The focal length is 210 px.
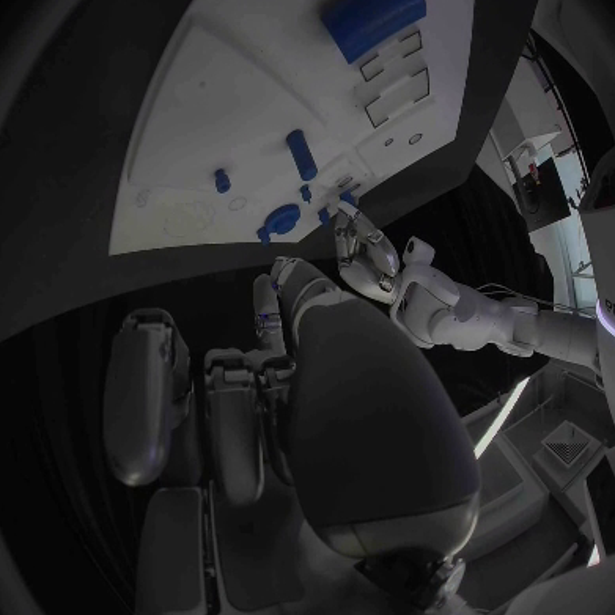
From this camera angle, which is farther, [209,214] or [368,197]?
[368,197]

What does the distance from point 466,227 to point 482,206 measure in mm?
201

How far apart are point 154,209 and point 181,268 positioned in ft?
0.53

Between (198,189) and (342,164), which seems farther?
(342,164)

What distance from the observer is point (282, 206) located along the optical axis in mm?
314

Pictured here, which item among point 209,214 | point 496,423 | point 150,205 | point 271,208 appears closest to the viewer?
point 150,205

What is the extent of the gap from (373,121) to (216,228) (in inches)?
8.84

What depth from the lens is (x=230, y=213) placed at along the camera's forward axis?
0.26 m

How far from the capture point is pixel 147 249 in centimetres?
22.3

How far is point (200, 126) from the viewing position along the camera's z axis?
4.68 inches

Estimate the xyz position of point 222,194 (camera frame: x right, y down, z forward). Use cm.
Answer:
(-9.7, -10.4, 21.9)

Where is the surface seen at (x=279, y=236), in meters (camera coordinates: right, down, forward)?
(-0.057, -0.115, 0.418)

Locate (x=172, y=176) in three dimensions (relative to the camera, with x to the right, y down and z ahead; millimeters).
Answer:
(-111, -88, 143)

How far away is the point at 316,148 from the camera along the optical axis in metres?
0.22

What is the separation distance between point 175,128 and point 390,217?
68.1 cm

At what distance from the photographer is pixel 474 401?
980 mm

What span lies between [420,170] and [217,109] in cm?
42.1

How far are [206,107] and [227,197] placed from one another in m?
0.12

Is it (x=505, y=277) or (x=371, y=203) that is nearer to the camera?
(x=371, y=203)

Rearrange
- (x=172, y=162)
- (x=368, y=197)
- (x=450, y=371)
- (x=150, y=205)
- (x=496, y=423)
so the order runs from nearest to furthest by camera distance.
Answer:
1. (x=172, y=162)
2. (x=150, y=205)
3. (x=368, y=197)
4. (x=450, y=371)
5. (x=496, y=423)

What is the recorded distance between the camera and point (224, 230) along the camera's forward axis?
291 millimetres

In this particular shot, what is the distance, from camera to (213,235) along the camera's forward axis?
0.29 meters

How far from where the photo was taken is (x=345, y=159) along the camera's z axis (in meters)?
0.25
